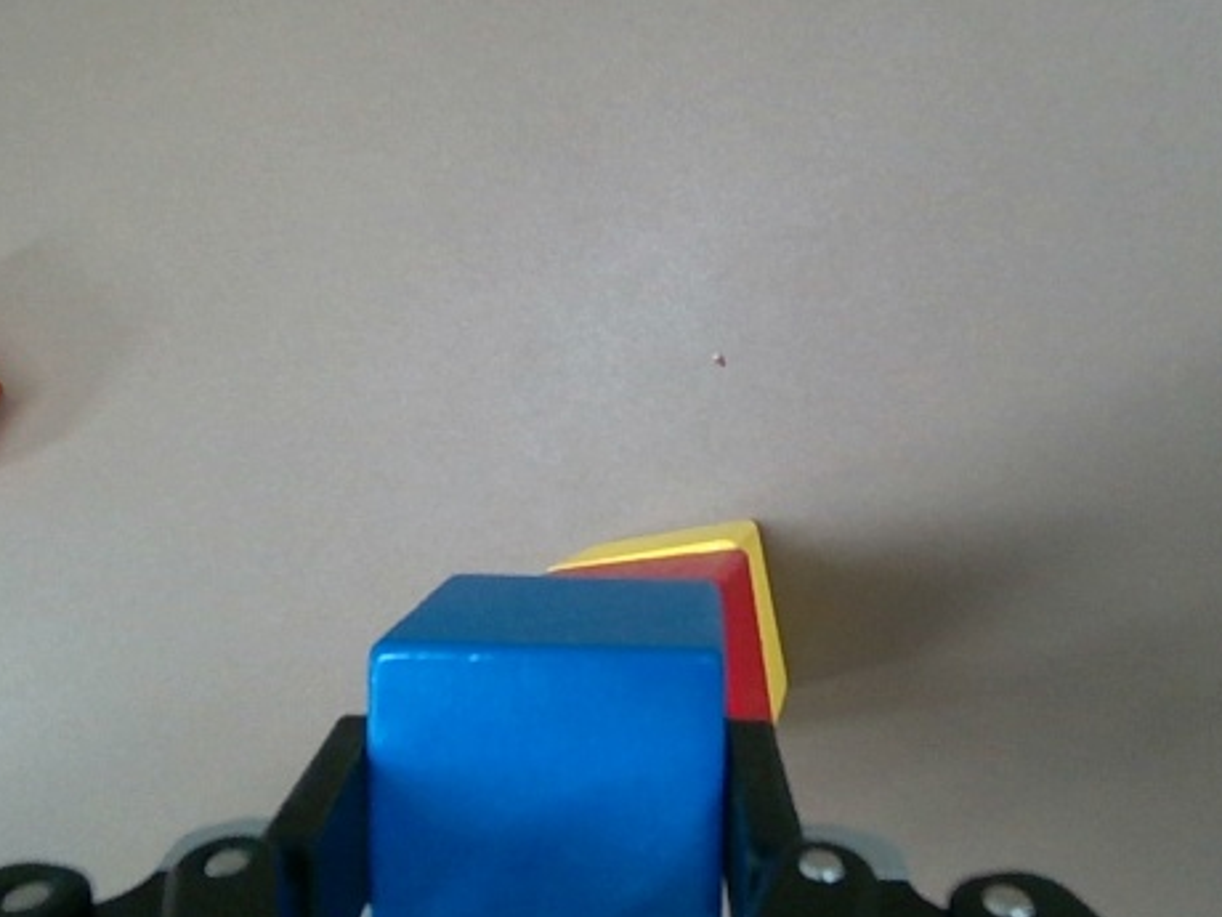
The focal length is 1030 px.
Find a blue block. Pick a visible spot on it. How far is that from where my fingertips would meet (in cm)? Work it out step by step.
Where the fingertips would meet: pixel (560, 777), depth ≈ 16.4 cm
Blue block: pixel (545, 788), depth ≈ 13.6 cm
Ahead = object depth − fingertip depth = 13.6 − 16.4 = -2.8 cm
Right of the fingertips ≈ 0.0 cm
Down from the fingertips ≈ -0.9 cm
Total distance = √(ahead² + right² + down²) = √((-2.8)² + 0.0² + (-0.9)²) = 2.9 cm
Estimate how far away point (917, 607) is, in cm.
28.5
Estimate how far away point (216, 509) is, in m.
0.337
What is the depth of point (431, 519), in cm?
31.9
